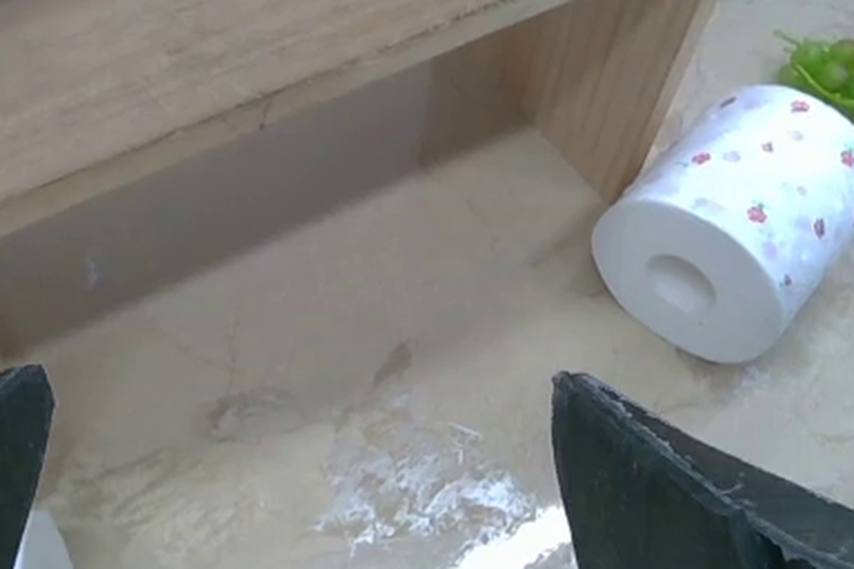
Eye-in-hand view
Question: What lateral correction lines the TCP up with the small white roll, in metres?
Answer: right by 0.200

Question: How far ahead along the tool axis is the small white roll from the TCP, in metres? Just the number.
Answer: 0.196

